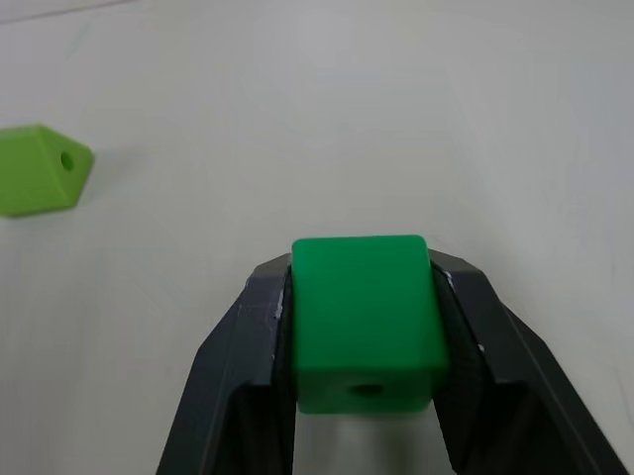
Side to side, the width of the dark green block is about 1.1 inches.
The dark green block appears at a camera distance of 2.8 inches.
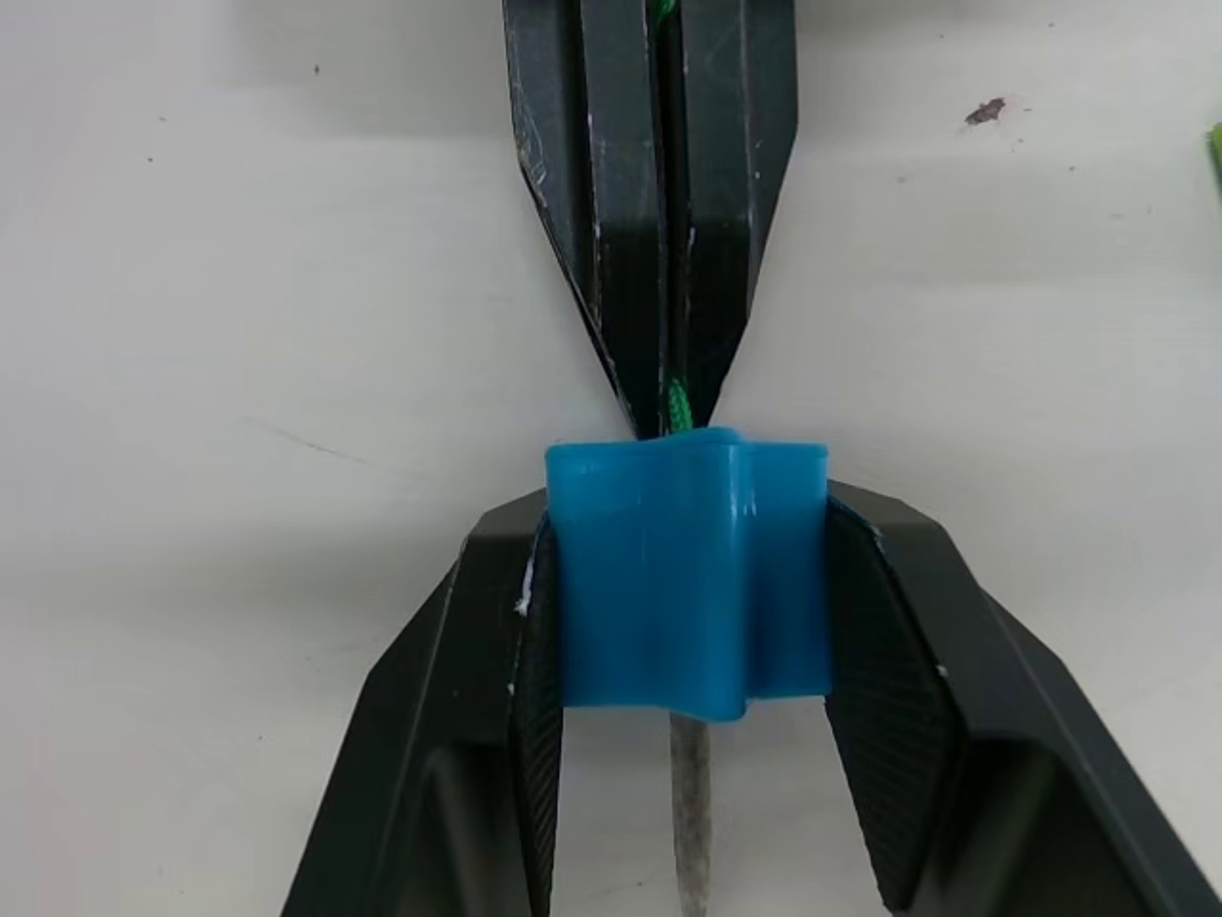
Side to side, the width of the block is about 1.1 inches.
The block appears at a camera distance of 3.0 inches.
